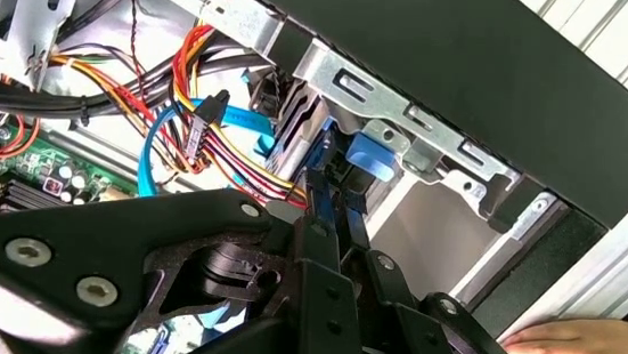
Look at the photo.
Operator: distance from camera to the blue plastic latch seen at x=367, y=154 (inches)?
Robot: 6.0 inches
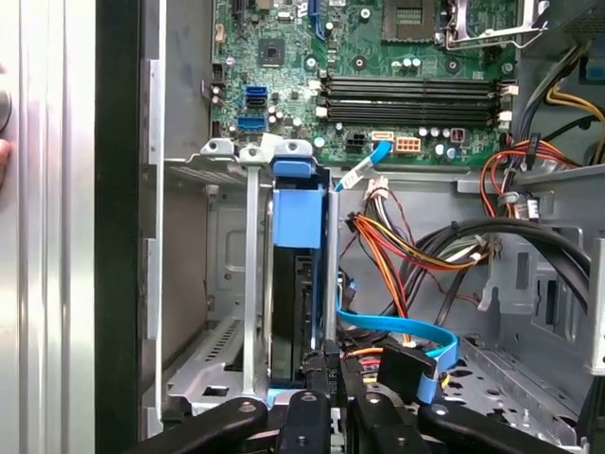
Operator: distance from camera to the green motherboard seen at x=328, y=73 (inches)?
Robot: 11.5 inches
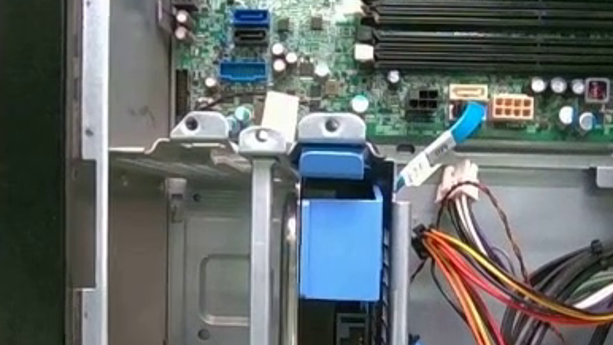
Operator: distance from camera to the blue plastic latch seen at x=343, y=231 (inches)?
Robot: 6.5 inches
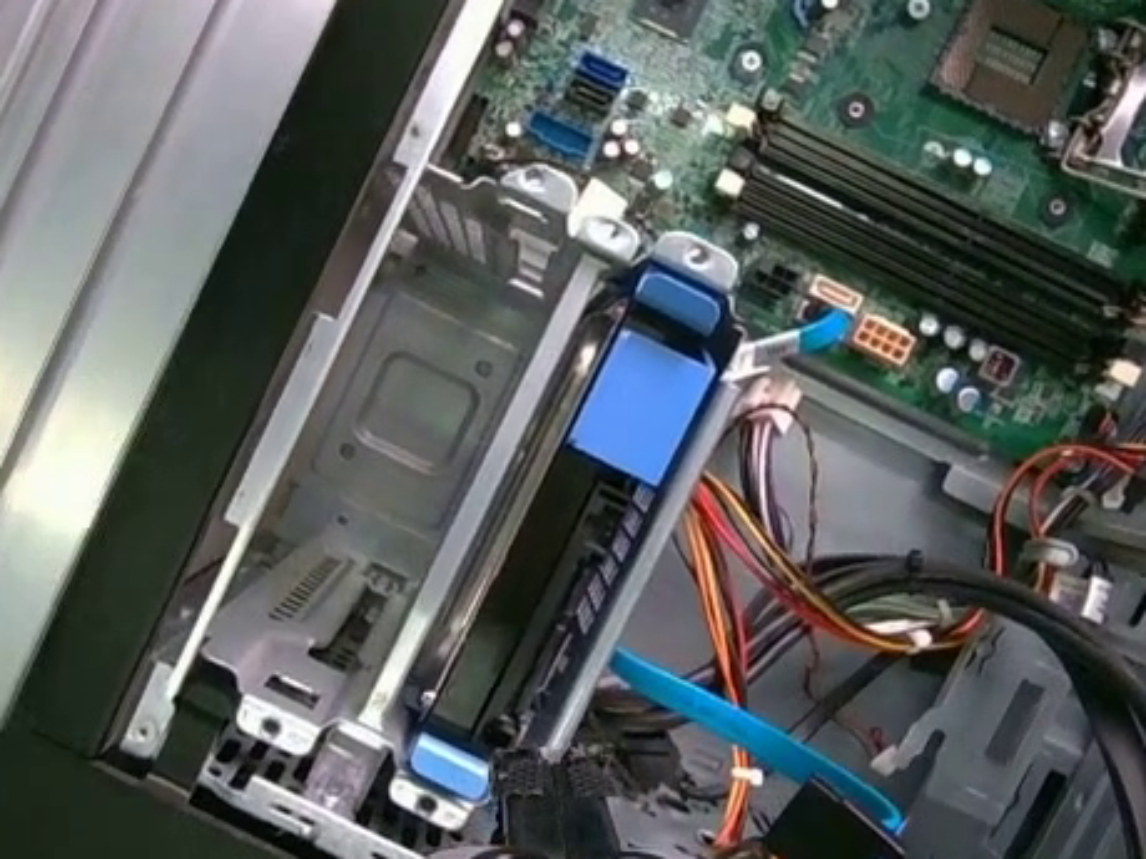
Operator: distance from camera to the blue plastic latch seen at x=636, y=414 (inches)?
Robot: 7.8 inches
